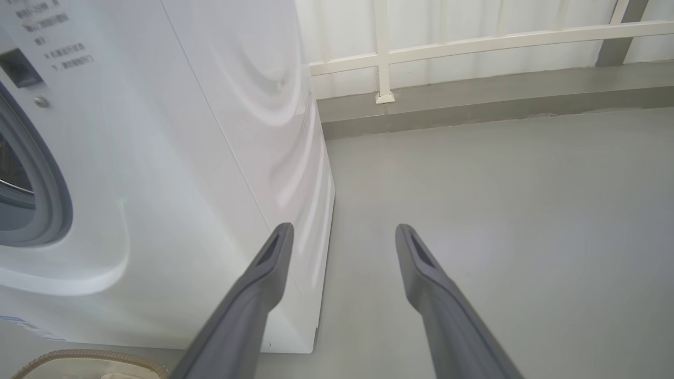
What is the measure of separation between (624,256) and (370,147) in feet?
2.10

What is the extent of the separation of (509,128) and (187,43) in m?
0.89

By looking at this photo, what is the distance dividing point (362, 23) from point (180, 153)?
0.81 m

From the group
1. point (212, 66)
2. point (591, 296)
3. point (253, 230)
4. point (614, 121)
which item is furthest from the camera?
point (614, 121)

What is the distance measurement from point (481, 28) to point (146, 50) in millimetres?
946

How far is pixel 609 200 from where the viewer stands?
1.704 ft

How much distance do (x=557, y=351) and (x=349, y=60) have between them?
0.85 m

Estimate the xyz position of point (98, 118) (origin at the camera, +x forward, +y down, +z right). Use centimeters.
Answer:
(14.6, -4.1, -14.2)

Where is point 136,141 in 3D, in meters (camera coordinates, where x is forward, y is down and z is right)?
(0.154, -0.029, -0.124)

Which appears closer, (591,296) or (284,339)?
(284,339)

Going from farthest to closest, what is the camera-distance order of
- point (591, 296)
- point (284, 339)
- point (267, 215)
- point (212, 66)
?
point (591, 296)
point (284, 339)
point (267, 215)
point (212, 66)

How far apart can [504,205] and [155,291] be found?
648 millimetres

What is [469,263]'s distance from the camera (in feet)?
1.57

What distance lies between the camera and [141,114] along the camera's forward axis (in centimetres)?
14.2

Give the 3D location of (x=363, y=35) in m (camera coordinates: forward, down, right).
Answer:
(0.803, -0.482, 0.082)

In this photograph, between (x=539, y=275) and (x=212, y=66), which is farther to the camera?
(x=539, y=275)

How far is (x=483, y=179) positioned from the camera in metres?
0.64

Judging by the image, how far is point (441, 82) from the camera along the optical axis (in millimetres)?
968

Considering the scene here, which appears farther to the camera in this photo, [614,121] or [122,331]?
[614,121]

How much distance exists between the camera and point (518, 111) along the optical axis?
81.2 centimetres

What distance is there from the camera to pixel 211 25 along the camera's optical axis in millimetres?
191

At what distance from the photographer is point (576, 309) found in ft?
1.24

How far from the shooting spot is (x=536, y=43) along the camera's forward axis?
30.43 inches
